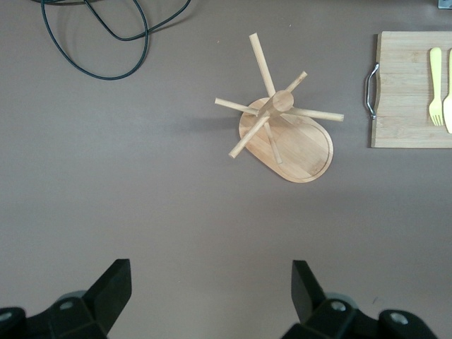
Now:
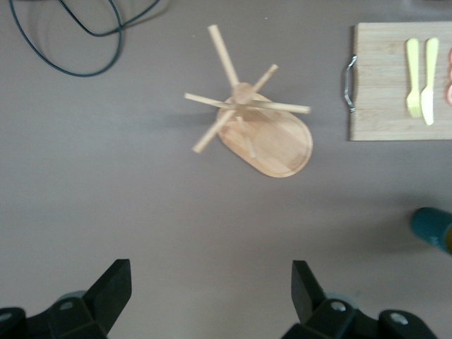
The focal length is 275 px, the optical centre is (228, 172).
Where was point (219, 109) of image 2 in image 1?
[242, 113]
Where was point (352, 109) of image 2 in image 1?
[373, 116]
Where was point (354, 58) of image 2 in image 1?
[376, 66]
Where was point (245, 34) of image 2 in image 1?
[269, 41]
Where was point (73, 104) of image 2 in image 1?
[98, 106]
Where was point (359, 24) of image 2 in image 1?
[383, 32]
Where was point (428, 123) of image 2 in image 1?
[450, 132]
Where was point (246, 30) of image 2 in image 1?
[271, 37]
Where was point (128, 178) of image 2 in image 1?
[150, 180]
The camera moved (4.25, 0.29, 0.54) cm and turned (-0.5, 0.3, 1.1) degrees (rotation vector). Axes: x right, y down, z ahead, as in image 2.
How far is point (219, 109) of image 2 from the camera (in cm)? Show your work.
In image 1: (242, 113)
Lens distortion: small
Without the rotation = (242, 113) rotated by (0.5, -0.3, -1.1) degrees = (239, 110)
Shift in x = 239 - 219 = 20 px
Pixels from centre = 239 - 228 = 11 px
Depth = (focal length * move right - pixels from centre * move ahead) / shift = (275 * 4.25 - 11 * 0.54) / 20 = (1168.75 - 5.94) / 20 = 1162.81 / 20 = 58.1 cm
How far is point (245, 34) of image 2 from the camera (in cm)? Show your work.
In image 1: (269, 41)
Lens distortion: small
Without the rotation = (269, 41) rotated by (0.5, -0.3, -1.1) degrees = (265, 37)
Shift in x = 265 - 245 = 20 px
Pixels from centre = 265 - 228 = 37 px
Depth = (focal length * move right - pixels from centre * move ahead) / shift = (275 * 4.25 - 37 * 0.54) / 20 = (1168.75 - 19.98) / 20 = 1148.77 / 20 = 57.4 cm
